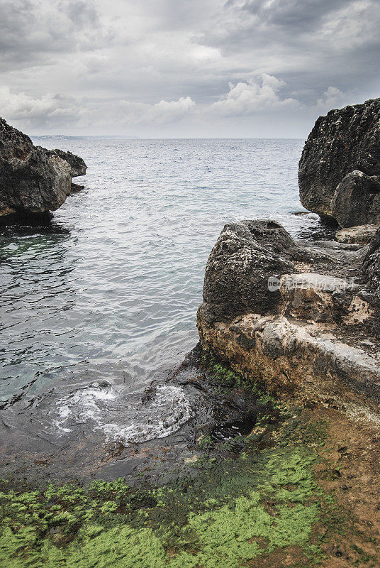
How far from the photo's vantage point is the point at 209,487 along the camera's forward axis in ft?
12.5

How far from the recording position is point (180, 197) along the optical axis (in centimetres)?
2839

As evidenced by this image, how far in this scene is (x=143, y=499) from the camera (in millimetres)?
3787

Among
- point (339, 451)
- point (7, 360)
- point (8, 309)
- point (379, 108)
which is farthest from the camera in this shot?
point (379, 108)

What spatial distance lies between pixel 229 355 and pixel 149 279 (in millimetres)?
7129

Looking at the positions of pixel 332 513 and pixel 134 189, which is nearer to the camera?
pixel 332 513

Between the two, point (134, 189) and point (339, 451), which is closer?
point (339, 451)

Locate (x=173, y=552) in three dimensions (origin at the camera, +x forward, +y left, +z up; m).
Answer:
(2.97, 0.14, -2.22)

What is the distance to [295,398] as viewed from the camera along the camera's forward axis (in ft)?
15.6

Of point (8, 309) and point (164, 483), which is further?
point (8, 309)

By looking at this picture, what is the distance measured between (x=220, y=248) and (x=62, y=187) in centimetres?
1543

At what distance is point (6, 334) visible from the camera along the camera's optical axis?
850 centimetres

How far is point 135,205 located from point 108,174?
75.4 ft

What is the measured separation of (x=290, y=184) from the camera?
37.6 meters

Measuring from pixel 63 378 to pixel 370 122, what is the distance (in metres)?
15.1

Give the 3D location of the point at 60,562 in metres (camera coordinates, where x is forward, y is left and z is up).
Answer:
(3.00, 1.08, -2.33)

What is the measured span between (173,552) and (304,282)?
13.0 feet

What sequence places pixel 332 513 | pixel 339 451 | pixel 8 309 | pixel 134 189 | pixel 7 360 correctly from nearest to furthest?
pixel 332 513 < pixel 339 451 < pixel 7 360 < pixel 8 309 < pixel 134 189

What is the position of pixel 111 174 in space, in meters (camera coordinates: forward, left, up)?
(46.12, 10.10, 14.12)

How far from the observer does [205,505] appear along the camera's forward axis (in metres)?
3.51

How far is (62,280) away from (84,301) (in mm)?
2021

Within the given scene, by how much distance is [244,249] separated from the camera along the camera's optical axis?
238 inches

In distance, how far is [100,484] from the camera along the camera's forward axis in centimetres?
412
